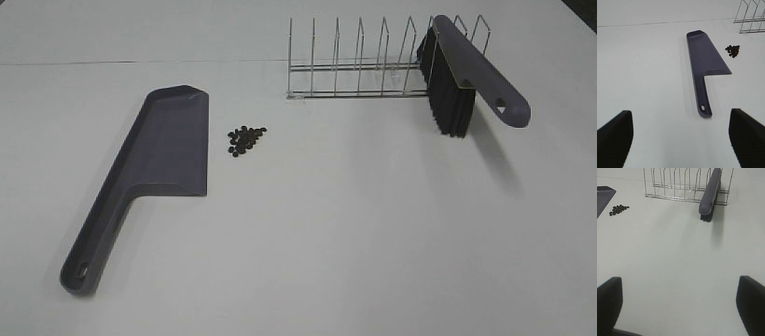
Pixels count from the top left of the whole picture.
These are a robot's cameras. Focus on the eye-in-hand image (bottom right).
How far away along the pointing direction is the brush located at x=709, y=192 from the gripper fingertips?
0.393 m
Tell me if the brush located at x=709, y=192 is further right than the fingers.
yes
